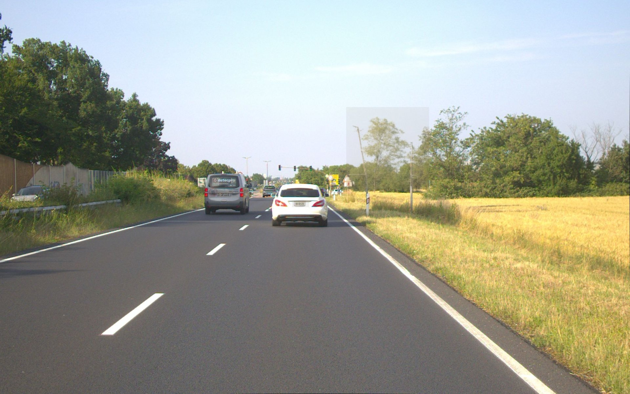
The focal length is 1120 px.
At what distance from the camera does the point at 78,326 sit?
1171cm

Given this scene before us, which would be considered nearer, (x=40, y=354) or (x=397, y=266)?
(x=40, y=354)

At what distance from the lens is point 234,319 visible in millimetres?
12602

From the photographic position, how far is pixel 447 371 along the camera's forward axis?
9.13 metres

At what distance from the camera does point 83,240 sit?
1075 inches

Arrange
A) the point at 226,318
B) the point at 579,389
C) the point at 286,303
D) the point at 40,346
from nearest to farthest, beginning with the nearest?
the point at 579,389, the point at 40,346, the point at 226,318, the point at 286,303

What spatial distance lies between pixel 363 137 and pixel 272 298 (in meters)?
46.7

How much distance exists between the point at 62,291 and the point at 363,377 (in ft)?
24.3

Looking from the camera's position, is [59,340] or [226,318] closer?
[59,340]

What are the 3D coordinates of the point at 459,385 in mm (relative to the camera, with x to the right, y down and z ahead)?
(1108, 1444, 8499)

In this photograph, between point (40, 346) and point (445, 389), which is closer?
point (445, 389)

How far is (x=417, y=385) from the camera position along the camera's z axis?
848 cm

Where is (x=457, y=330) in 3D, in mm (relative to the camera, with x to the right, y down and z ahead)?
(1504, 1417, 11659)

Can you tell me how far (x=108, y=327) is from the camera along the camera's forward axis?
1158 cm

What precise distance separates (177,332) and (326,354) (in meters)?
2.09

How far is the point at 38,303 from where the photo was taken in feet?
45.4

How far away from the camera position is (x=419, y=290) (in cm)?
1590

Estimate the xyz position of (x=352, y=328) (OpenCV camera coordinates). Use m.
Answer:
(0.41, 1.40, 11.70)

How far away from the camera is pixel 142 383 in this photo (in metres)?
8.55

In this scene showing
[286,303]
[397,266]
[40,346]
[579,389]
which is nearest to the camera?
[579,389]

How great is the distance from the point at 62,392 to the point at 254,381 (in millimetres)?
1472

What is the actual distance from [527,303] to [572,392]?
529 cm

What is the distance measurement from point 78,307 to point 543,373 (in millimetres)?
6513
